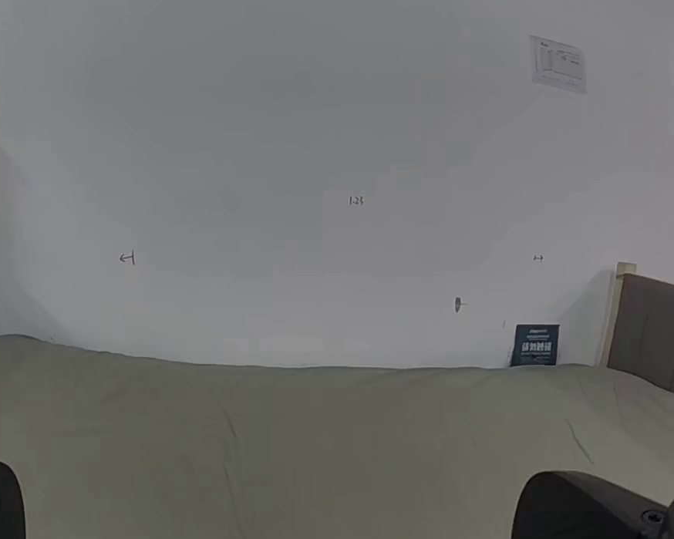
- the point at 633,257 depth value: 1384 mm.
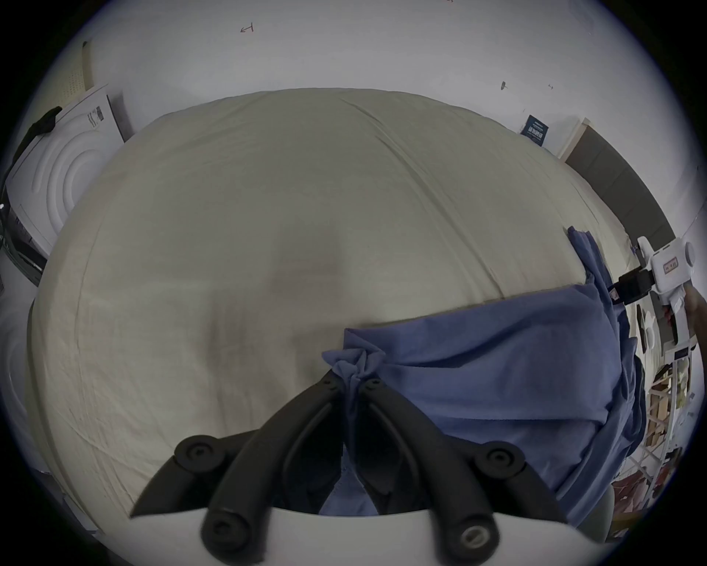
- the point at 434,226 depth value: 180 mm.
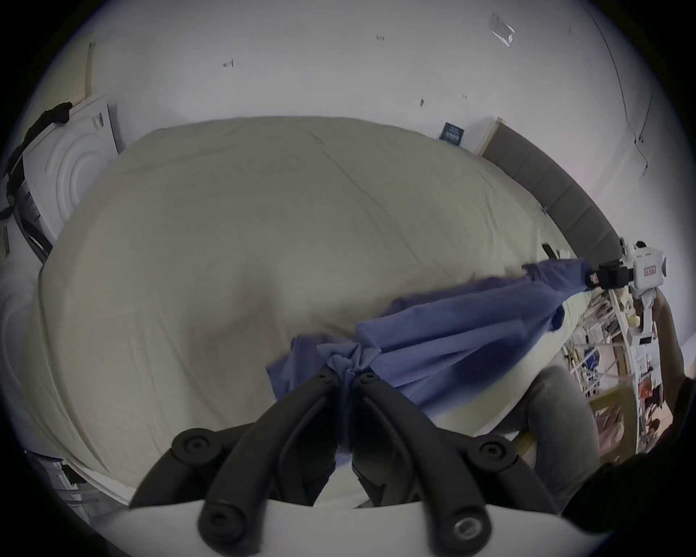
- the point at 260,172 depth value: 355 mm.
